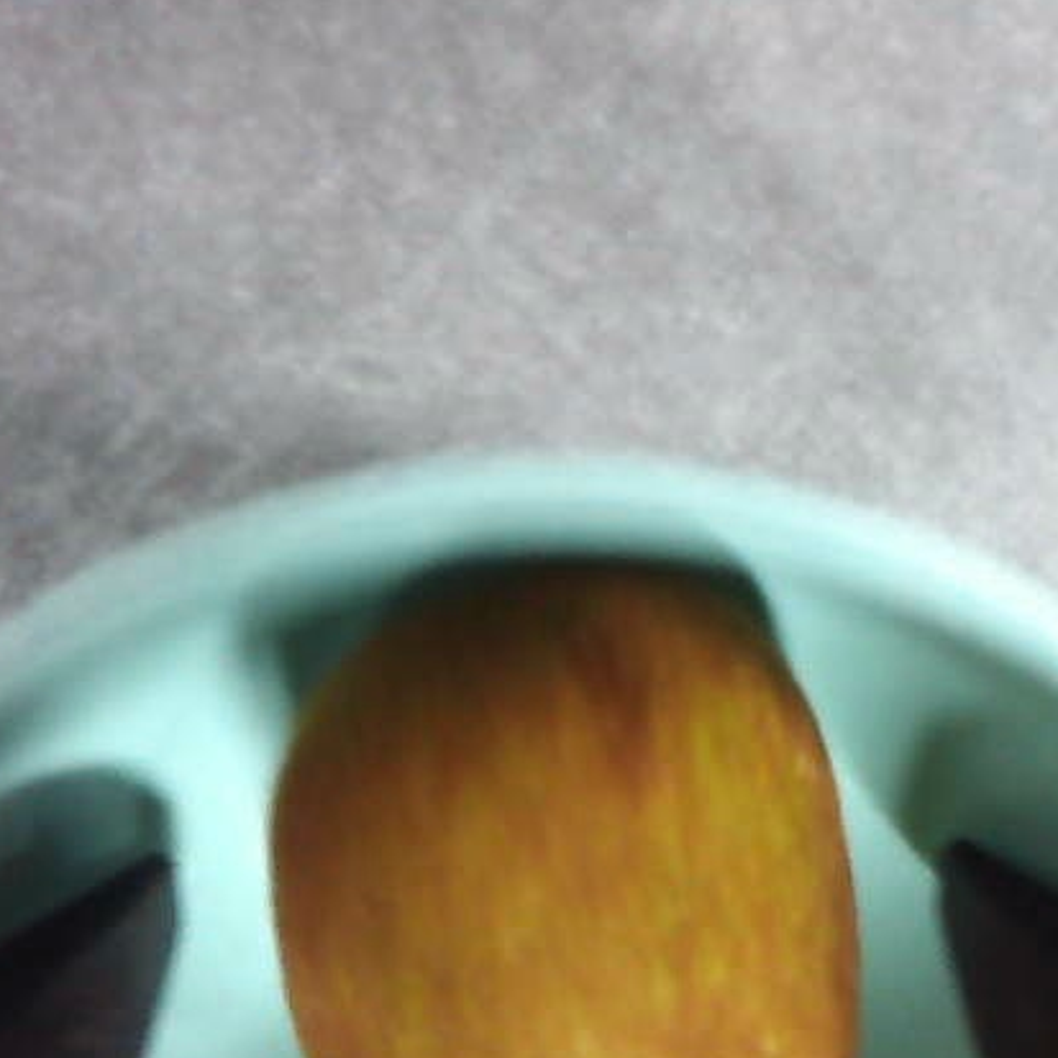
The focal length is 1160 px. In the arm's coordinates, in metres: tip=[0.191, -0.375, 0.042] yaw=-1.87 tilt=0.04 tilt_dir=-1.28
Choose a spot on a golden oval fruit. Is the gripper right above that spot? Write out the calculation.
Golden oval fruit: at (569, 887)
Spot straight below the gripper: (574, 879)
Error right in the picture ~ -0.002 m
Error up in the picture ~ 0.018 m
Picture right, in the arm's axes = (cos(yaw), sin(yaw)) = (cos(-1.87), sin(-1.87)) = (-0.295, -0.956)
Picture up, in the arm's axes = (-sin(yaw), cos(yaw)) = (0.956, -0.295)
Move = error right * picture right + error up * picture up = -0.002 * (-0.295, -0.956) + 0.018 * (0.956, -0.295) = (0.018, -0.003) m
Target = tip + move = (0.191, -0.375) + (0.018, -0.003) = (0.209, -0.378) m
Distance to move = sqrt(0.018**2 + (-0.003)**2) = 0.018 m
Lined up (within 0.02 m)? 0.018 < 0.02, so yes
